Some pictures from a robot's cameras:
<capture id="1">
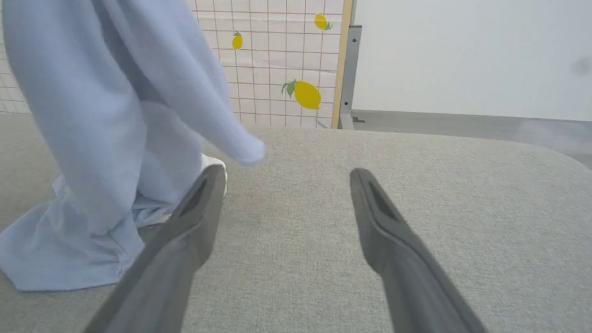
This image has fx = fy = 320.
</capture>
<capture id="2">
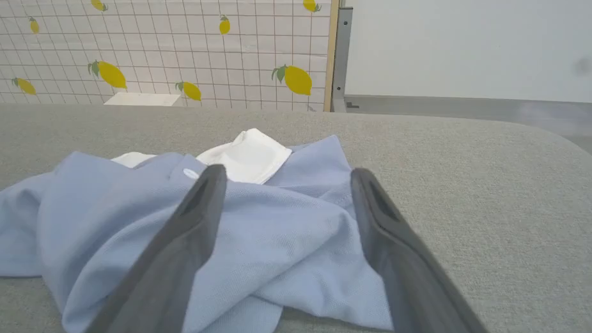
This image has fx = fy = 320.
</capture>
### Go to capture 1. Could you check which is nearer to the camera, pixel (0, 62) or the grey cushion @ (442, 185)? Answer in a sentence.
The grey cushion @ (442, 185) is the nearer one.

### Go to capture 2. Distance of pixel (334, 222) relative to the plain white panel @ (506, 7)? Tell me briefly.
Around 104.3 centimeters, point to point.

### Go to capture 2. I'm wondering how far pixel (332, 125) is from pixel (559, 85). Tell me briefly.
Best guess: 106.1 centimeters.

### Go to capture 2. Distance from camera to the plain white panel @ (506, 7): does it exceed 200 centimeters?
No.

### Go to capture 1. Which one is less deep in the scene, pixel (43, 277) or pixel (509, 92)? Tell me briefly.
Pixel (43, 277), I think.

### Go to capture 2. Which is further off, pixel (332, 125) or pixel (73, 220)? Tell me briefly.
Farther: pixel (332, 125)

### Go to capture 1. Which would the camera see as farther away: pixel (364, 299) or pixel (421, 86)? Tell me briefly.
Farther: pixel (421, 86)

